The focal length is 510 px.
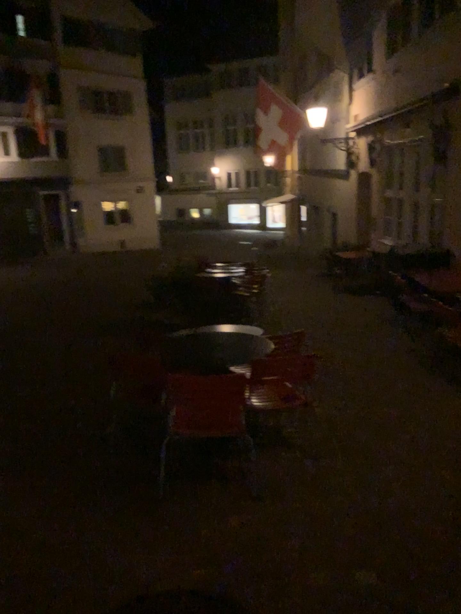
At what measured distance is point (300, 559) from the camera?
234cm

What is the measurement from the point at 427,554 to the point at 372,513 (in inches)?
14.7

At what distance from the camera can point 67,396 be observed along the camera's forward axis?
4457 millimetres

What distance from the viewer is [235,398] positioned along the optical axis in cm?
298

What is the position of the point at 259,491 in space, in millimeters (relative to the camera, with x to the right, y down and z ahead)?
(169, 1086, 2918)

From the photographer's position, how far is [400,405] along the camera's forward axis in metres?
4.11

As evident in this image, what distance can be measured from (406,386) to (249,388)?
1990 millimetres

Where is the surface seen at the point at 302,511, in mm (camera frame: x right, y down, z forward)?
(387, 1116, 2725)

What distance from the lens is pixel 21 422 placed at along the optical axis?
392 cm

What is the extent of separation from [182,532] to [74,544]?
1.69 feet

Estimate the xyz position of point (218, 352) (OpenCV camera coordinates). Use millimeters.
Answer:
(-67, 321, 3154)

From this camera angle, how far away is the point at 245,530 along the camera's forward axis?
8.40 feet

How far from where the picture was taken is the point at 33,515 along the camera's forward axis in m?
2.71

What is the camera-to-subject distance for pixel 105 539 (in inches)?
98.2

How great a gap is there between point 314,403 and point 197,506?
68.4 inches

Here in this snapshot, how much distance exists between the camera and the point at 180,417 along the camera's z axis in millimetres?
2986
